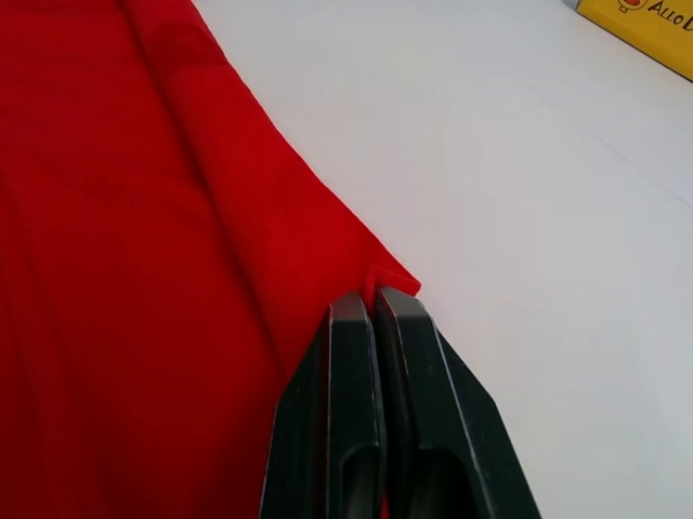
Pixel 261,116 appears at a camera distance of 168 mm.
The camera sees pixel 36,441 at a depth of 91 mm.
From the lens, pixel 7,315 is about 107 mm away.
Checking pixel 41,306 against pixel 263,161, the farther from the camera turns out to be pixel 263,161.
